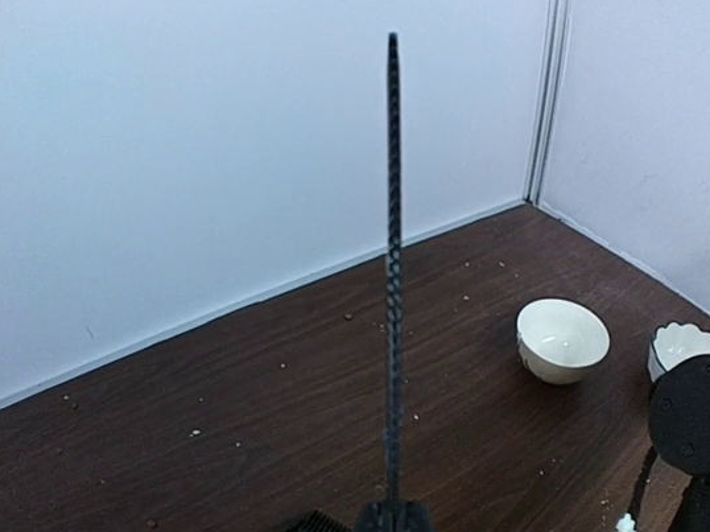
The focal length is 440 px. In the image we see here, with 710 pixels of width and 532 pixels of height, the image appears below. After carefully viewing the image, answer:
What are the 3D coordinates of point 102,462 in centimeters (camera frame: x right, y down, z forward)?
(-29.6, 22.0, 42.3)

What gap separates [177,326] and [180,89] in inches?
12.93

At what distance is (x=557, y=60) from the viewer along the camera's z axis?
0.750 metres

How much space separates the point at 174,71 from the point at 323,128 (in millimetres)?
226

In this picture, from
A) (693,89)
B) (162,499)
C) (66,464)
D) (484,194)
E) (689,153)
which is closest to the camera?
(162,499)

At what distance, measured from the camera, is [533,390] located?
490 millimetres

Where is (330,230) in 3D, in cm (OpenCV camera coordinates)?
(-3.9, -5.6, 70.1)

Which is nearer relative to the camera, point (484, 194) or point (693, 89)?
point (693, 89)

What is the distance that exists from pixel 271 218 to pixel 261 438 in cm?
31.5

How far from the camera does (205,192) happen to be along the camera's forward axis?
1.848 ft

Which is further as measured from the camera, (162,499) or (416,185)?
(416,185)

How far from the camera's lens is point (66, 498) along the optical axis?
0.380 metres

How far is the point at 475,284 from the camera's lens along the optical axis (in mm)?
661

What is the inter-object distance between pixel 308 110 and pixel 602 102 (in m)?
0.548

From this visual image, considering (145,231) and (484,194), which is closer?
(145,231)

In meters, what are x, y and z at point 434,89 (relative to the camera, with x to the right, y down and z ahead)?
(0.125, -0.287, 0.673)

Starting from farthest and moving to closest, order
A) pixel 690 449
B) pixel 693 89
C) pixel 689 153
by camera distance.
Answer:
pixel 689 153
pixel 693 89
pixel 690 449

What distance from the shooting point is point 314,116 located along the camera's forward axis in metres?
0.594

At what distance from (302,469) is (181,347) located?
25.7 centimetres

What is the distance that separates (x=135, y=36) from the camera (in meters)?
0.423

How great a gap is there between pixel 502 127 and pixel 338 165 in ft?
1.154

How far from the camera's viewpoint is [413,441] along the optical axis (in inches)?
17.51

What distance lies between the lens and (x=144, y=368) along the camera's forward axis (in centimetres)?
54.3
